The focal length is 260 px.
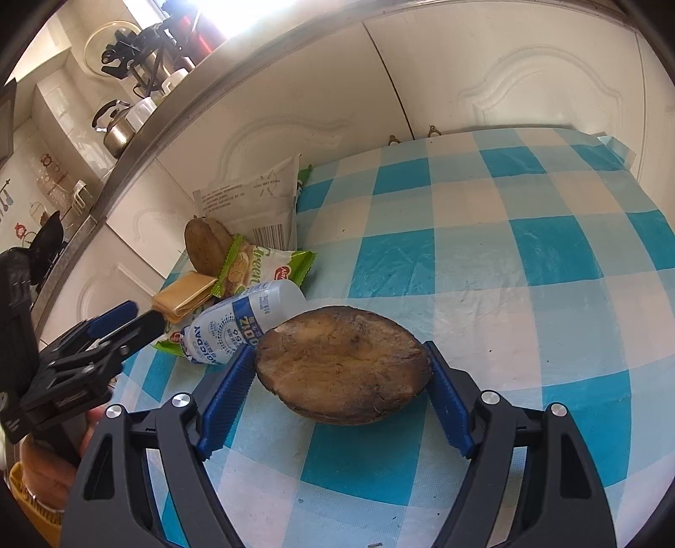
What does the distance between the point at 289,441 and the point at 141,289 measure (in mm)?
807

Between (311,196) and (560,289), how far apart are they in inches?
9.97

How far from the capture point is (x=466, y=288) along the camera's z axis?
13.5 cm

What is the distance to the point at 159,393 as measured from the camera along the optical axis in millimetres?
188

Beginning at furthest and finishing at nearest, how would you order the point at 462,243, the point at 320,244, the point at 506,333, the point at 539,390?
the point at 320,244 > the point at 462,243 > the point at 506,333 > the point at 539,390

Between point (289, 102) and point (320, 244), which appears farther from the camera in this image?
point (289, 102)

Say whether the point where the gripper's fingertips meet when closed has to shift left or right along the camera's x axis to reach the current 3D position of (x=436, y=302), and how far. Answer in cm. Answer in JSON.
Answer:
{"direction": "right", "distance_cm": 5.3}

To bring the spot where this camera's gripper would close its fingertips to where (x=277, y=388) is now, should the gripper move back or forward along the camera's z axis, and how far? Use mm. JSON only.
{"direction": "back", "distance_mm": 26}

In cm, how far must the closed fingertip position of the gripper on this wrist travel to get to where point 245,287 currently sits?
9.7

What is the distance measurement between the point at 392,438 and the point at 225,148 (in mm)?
404

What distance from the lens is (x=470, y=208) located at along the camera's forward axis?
6.70 inches

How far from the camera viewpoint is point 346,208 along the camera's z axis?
23.5 centimetres

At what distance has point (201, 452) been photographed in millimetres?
56

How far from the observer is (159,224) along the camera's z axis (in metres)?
0.51

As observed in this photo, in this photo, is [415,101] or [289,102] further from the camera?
[289,102]

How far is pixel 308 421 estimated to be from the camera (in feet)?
0.41

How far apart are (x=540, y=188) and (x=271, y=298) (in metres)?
0.21

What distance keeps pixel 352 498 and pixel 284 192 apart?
0.688ft

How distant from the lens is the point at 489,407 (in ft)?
0.21

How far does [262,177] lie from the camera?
201 mm

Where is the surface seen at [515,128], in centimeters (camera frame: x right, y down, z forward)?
(20.4, -17.4, 21.2)

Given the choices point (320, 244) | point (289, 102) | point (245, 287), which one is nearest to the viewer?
point (245, 287)

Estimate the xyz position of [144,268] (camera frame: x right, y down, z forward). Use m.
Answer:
(-0.631, -0.033, 0.668)

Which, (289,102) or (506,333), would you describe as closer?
(506,333)

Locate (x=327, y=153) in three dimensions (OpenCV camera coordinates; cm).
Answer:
(-1.7, -17.0, 32.2)

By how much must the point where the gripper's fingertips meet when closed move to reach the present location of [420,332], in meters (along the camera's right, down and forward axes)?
(0.042, -0.008, 0.002)

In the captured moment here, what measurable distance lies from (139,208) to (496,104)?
2.319ft
